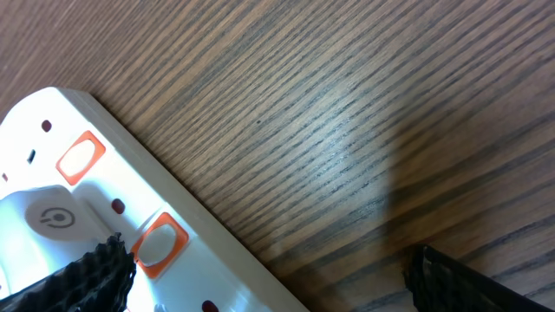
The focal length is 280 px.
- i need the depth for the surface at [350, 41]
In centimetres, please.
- 10.4 cm
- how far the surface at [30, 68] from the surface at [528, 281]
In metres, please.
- 0.255 m
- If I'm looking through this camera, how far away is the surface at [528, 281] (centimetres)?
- 8.7 cm
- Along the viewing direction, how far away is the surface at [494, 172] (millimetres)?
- 90 mm
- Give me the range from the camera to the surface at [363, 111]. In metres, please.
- 0.103 m
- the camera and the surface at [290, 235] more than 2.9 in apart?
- Yes
